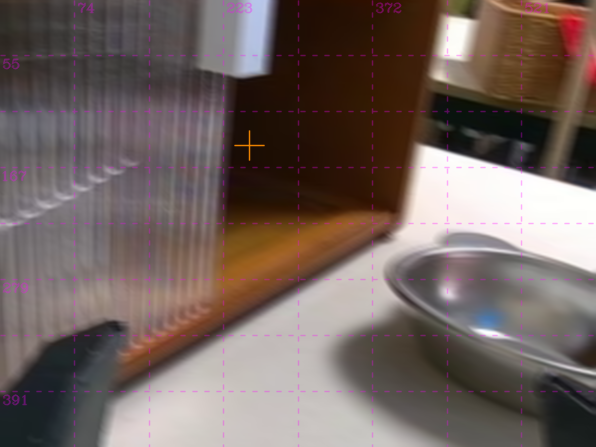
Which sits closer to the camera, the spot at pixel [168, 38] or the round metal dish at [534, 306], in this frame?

spot at pixel [168, 38]

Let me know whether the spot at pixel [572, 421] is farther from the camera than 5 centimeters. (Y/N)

Y.

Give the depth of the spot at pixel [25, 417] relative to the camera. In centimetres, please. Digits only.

7.8

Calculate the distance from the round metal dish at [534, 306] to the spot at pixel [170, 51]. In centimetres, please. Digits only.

24.3

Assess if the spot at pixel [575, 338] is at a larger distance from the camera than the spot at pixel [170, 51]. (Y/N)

Y.

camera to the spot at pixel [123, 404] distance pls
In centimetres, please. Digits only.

31.2

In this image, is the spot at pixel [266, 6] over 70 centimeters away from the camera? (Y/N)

N.

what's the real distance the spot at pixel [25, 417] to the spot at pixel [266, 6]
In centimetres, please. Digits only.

24.1

